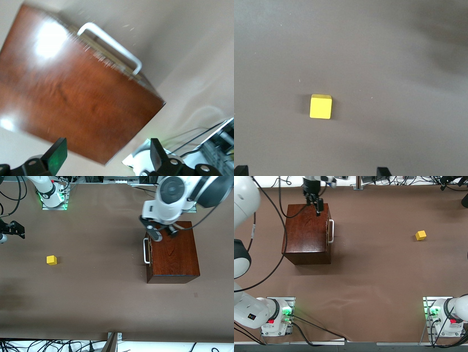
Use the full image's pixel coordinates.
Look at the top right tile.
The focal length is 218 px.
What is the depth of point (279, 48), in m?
0.548
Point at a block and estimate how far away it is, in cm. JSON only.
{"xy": [320, 106], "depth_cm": 52.4}
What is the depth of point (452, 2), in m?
0.530
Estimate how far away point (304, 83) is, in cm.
56.3
